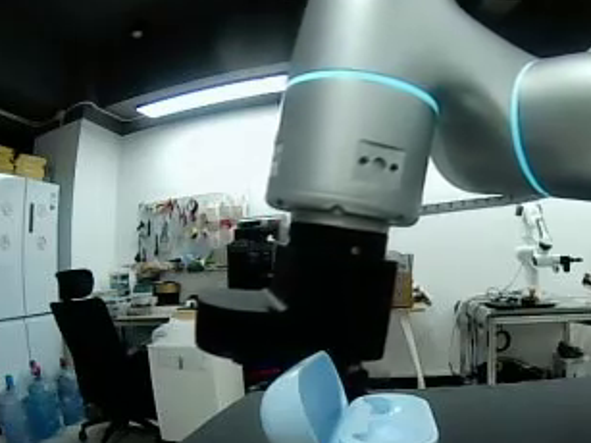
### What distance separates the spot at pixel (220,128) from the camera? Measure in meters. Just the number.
3.66

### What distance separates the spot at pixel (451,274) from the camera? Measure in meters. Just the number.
2.89

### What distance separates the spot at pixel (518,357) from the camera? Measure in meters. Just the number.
2.63

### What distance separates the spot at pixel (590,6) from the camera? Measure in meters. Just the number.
2.38

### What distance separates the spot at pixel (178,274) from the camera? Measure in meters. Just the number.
3.45

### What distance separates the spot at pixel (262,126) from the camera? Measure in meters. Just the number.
3.54

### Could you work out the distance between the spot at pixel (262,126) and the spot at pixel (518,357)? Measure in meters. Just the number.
2.87

